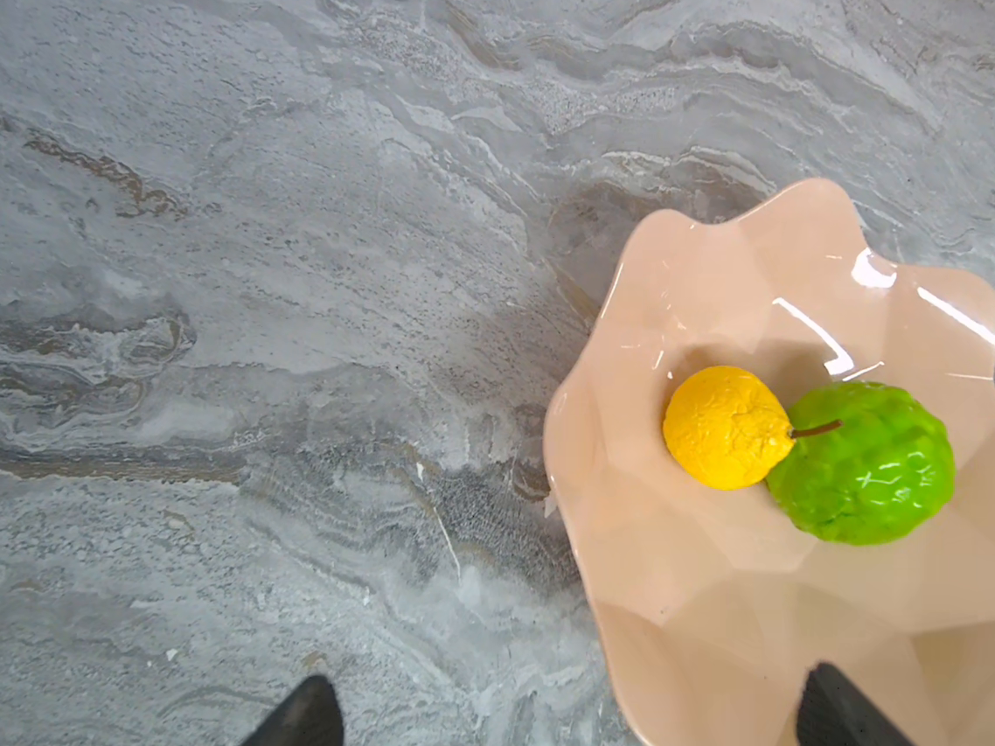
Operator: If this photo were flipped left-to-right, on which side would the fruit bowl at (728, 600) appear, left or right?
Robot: Left
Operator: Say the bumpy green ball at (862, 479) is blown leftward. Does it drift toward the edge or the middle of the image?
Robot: The middle
